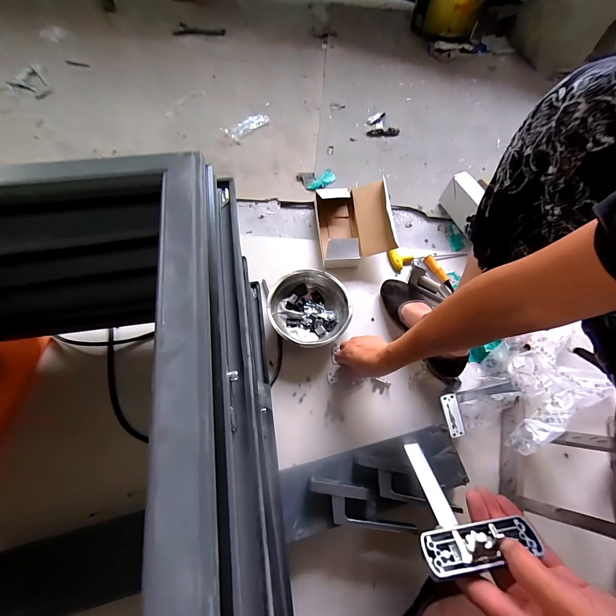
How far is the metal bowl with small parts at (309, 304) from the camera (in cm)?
68.5
